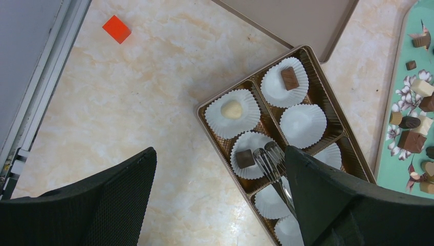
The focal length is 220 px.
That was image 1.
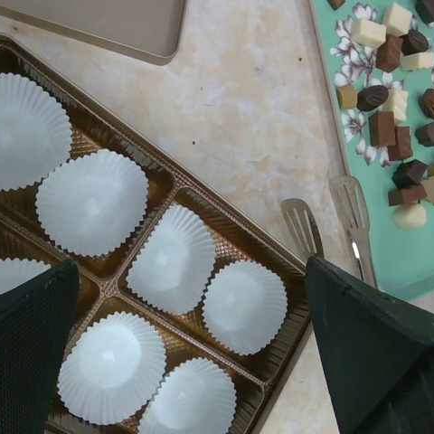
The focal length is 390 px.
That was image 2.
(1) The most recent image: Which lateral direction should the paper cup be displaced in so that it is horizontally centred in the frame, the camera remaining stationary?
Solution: Right.
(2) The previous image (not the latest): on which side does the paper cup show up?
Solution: Right.
